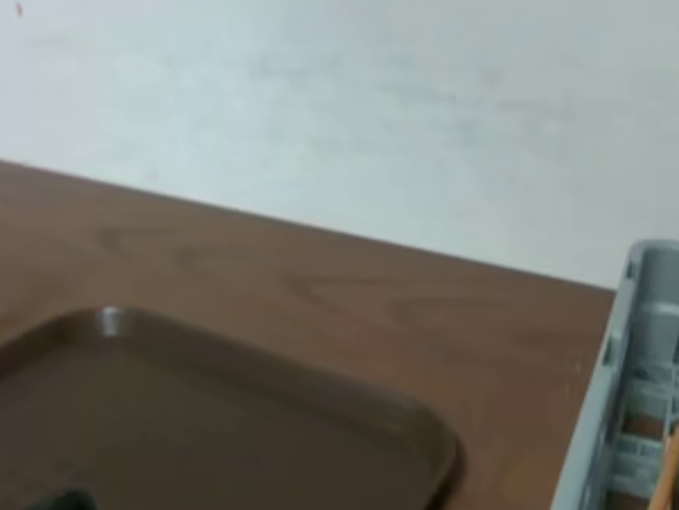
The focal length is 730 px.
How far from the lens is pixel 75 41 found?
75.8 cm

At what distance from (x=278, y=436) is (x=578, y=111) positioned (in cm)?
32.8

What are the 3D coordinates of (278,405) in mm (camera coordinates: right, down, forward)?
(-35, 93, 459)

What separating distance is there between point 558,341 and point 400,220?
0.652 ft

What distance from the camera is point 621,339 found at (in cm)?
34.3

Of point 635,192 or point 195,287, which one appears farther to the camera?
point 195,287

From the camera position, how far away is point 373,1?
59.5 centimetres

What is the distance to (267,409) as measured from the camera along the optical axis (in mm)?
457

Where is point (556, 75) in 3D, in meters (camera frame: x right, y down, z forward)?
(0.166, -0.137, 0.545)

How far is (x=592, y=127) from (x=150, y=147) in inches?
17.23

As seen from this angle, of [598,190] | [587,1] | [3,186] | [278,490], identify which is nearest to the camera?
[278,490]

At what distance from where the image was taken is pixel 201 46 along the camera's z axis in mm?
689

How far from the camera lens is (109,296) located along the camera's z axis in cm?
58.8

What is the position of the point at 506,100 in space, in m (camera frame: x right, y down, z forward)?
(0.134, -0.122, 0.572)

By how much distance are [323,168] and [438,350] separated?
23.4 cm

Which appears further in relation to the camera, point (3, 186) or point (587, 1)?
point (3, 186)

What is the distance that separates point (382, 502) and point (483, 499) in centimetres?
5.5

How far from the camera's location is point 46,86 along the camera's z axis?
80.0 centimetres

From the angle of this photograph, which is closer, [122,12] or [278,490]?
[278,490]

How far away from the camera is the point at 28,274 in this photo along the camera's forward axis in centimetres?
61.9

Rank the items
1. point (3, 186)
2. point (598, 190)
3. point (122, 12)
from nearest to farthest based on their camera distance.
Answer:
point (598, 190), point (122, 12), point (3, 186)

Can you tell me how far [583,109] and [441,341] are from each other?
209 mm

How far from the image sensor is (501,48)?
55.8 centimetres
